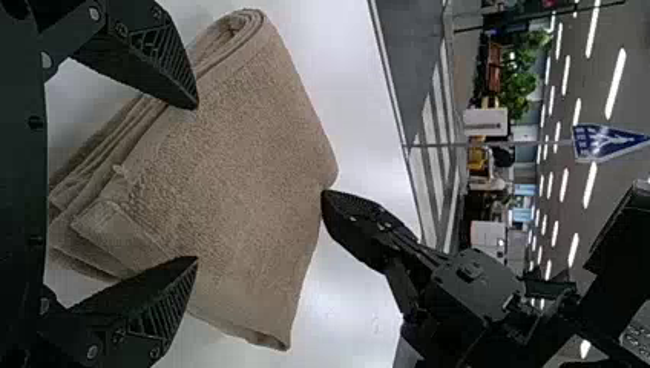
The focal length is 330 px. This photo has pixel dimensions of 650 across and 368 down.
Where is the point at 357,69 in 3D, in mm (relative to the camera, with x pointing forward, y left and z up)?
(486, -48, 166)

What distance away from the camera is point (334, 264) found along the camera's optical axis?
434mm

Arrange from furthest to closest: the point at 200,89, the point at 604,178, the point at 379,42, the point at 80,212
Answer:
1. the point at 604,178
2. the point at 379,42
3. the point at 200,89
4. the point at 80,212

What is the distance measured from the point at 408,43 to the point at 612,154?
88.14 inches

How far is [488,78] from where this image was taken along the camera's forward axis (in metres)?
9.439

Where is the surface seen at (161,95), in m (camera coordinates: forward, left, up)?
(0.164, 0.081, 0.043)

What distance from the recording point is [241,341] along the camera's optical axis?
279 mm

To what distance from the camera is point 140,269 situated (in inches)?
6.62

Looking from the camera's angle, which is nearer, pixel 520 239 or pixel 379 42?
pixel 379 42

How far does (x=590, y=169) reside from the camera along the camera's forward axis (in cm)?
564.1

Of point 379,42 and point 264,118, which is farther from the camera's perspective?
point 379,42

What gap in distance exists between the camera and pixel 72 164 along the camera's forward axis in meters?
0.165

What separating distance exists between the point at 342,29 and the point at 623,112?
6600 millimetres

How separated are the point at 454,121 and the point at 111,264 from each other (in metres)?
7.163

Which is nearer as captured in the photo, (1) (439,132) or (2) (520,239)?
(1) (439,132)

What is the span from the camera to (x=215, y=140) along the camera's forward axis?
0.201 meters

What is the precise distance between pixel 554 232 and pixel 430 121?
4297 millimetres

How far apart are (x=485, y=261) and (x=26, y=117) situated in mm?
267

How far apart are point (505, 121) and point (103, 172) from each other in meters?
8.111

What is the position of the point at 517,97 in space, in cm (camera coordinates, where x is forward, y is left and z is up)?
(913.0, -532.5, 236.5)

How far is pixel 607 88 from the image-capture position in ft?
18.317

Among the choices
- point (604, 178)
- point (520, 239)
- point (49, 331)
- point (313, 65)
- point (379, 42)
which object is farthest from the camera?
point (520, 239)

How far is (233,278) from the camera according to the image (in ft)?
0.716
